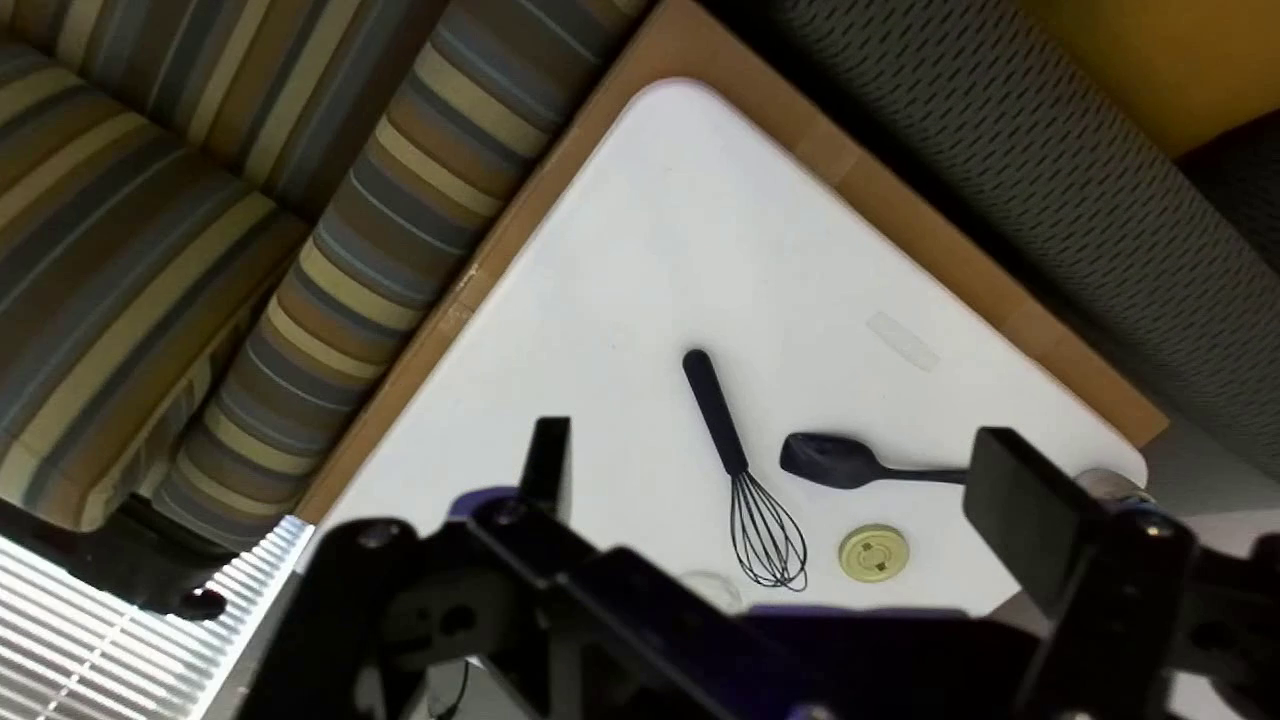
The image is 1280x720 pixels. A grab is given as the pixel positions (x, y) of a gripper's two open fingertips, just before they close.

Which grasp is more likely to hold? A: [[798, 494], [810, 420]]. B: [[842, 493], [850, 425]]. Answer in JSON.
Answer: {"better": "B", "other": "off_balance"}

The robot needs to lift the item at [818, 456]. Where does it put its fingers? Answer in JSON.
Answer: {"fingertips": [[848, 496], [864, 423]]}

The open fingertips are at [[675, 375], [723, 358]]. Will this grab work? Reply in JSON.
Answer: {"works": false, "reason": "off_balance"}

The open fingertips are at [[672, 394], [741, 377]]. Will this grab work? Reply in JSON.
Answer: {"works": true}

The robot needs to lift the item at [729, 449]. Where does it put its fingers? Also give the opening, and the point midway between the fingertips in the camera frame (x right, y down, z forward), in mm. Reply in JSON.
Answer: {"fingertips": [[695, 422], [742, 407]], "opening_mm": 44, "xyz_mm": [70, 46, 655]}

